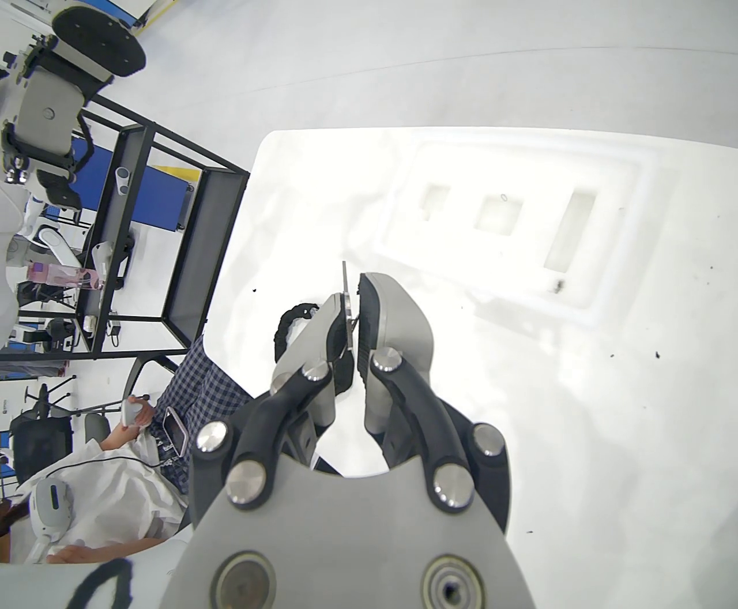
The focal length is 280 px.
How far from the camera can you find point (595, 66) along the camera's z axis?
80.2cm

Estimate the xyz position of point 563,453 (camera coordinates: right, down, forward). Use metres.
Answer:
(0.245, 0.195, 0.310)

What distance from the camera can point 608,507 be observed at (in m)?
0.278

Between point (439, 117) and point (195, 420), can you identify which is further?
point (439, 117)

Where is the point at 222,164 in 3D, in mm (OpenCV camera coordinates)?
(-501, -465, 983)

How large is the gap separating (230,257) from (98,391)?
363.4 centimetres

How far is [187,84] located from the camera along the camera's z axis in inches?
94.34

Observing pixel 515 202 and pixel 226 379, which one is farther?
pixel 226 379

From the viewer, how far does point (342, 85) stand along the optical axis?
4.524 feet

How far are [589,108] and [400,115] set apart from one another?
0.692 m

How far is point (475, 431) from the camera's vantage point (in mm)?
73

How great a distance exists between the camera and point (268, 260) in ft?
2.054

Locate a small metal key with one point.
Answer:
[345,280]

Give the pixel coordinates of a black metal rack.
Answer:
(206,250)

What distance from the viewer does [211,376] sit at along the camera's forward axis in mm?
711

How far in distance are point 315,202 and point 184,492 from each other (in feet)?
2.783

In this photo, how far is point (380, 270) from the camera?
0.473 m

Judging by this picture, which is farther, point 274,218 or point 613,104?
point 613,104

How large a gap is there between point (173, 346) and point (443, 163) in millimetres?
2272
